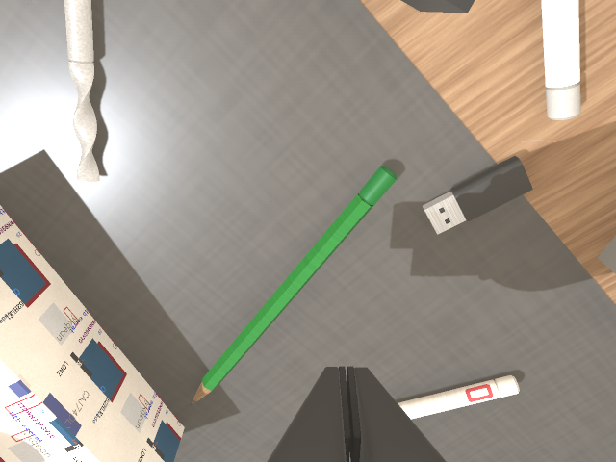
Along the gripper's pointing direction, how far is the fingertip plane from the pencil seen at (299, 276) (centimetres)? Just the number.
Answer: 4.8
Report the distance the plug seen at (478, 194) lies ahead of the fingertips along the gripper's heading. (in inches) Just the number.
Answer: 1.9
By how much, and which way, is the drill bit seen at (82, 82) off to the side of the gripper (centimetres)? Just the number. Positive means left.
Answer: +8.9
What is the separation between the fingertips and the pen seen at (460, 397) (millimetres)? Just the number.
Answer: 91
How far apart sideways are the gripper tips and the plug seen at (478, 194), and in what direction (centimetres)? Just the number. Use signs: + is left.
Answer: -5.0
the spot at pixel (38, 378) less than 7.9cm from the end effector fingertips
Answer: no
